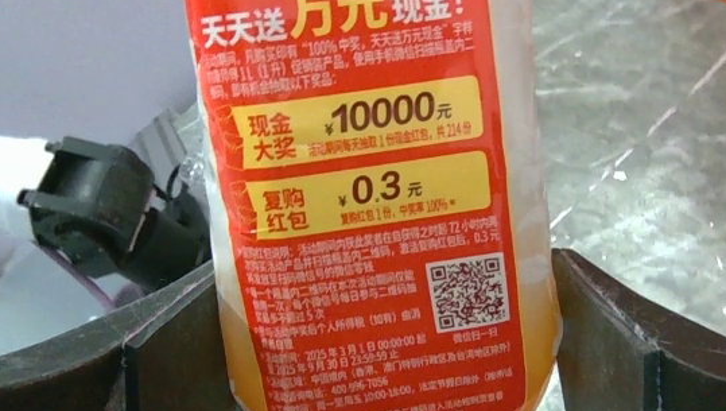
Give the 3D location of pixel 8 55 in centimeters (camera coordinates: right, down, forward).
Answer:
(-38.0, -16.2, 67.0)

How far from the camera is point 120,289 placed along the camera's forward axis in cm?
59.3

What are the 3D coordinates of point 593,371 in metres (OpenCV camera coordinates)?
(0.040, 0.029, 0.099)

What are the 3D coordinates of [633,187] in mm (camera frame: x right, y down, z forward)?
(173, -11, 357)

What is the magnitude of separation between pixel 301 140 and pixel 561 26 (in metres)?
0.441

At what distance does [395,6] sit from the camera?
92mm

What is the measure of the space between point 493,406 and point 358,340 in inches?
1.11

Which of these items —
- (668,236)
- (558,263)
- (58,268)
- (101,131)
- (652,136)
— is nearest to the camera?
(558,263)

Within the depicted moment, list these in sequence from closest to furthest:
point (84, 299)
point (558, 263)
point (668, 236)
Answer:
point (558, 263) < point (668, 236) < point (84, 299)

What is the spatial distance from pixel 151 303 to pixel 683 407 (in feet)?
0.284

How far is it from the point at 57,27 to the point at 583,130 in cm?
57.8

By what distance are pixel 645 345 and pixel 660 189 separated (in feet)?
1.002

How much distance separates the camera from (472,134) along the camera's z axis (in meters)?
0.096

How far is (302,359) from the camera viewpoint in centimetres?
10.3

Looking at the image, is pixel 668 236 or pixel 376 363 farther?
pixel 668 236

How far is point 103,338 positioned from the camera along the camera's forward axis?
0.301 ft

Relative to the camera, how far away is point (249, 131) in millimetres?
95

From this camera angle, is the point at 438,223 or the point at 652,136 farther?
the point at 652,136

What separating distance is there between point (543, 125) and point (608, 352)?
0.358 meters

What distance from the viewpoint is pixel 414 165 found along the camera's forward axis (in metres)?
0.097

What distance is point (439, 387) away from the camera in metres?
0.105

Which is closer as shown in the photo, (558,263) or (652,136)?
(558,263)

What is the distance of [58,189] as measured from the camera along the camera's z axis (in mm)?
449
